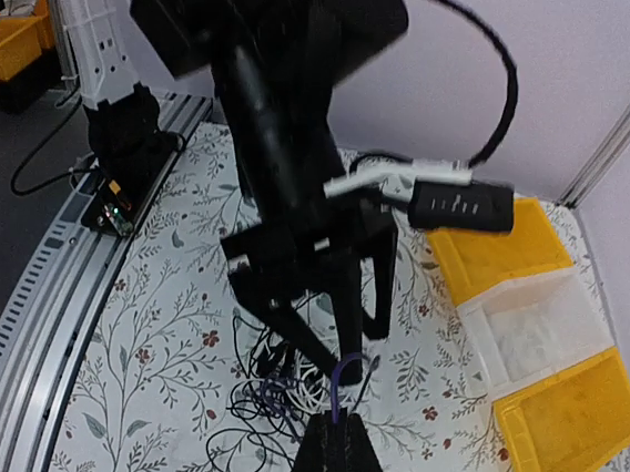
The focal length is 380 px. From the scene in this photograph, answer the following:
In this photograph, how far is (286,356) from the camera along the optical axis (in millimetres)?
379

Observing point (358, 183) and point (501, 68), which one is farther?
point (501, 68)

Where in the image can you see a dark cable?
[335, 390]

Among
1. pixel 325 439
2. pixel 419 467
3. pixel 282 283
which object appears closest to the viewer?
pixel 325 439

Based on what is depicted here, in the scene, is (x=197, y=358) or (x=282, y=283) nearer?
(x=282, y=283)

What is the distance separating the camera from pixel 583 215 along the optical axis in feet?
2.034

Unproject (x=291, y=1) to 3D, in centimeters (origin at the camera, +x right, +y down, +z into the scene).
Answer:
(-1.1, -10.3, 14.4)

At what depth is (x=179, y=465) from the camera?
0.299 m

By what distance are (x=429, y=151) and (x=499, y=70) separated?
201 millimetres

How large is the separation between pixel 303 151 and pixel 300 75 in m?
0.043

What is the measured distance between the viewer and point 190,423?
32.7 centimetres

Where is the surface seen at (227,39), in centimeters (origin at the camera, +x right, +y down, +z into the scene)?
(-5.0, -11.0, 18.9)

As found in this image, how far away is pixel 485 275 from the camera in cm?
48.2

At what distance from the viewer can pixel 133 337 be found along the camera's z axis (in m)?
0.369

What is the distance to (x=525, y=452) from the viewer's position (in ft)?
1.003

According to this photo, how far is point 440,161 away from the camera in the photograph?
66.3 centimetres

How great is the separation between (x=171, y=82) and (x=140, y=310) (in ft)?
1.436

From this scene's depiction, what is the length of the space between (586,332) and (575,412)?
4.19 inches
